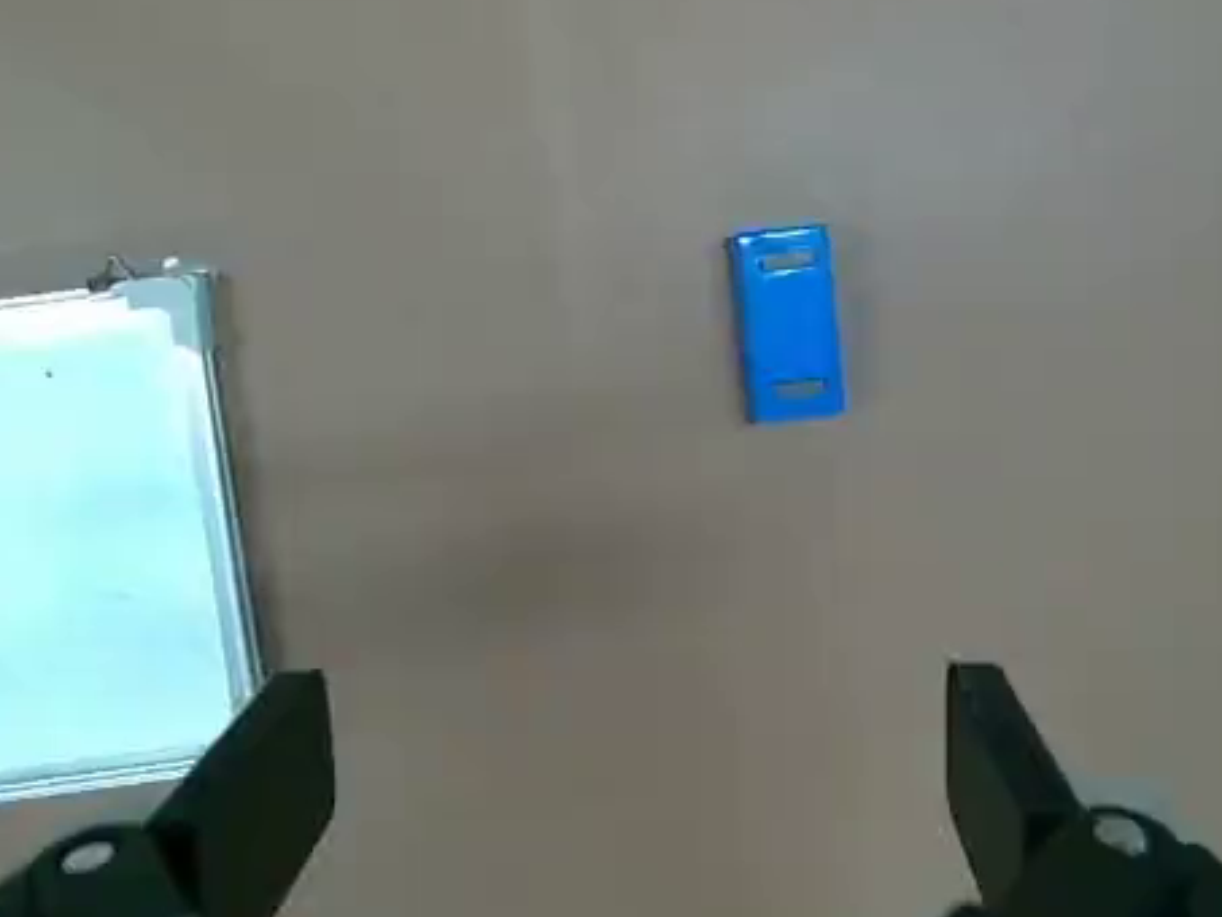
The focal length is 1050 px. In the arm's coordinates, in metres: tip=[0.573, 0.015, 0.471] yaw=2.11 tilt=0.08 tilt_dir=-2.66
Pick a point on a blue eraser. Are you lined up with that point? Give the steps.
Blue eraser: pixel (783, 268)
Where the gripper would land: (690, 375)
Offset right in the image ≈ 0.053 m
Offset up in the image ≈ 0.063 m
Image right, in the arm's axes = (cos(yaw), sin(yaw)) = (cos(2.11), sin(2.11)) = (-0.513, 0.858)
Image up, in the arm's axes = (-sin(yaw), cos(yaw)) = (-0.858, -0.513)
Move = offset right × image right + offset up × image up = 0.053 × (-0.513, 0.858) + 0.063 × (-0.858, -0.513) = (-0.081, 0.013) m
Target = tip + move = (0.573, 0.015) + (-0.081, 0.013) = (0.492, 0.028) m
Distance to move = √((-0.081)² + 0.013²) = 0.082 m
Lined up (within 0.02 m)? 0.082 ≥ 0.02, so no
